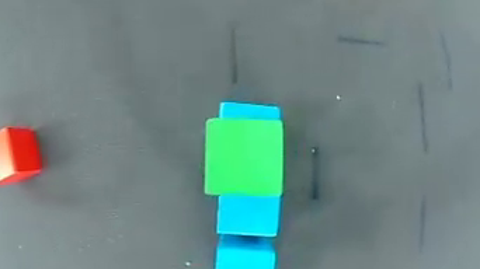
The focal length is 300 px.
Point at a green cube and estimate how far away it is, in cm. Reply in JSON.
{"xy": [244, 149], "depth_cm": 11.2}
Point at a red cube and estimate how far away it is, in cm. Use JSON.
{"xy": [11, 153], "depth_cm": 14.5}
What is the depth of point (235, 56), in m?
0.167
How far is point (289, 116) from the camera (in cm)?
16.8
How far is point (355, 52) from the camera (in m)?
0.164
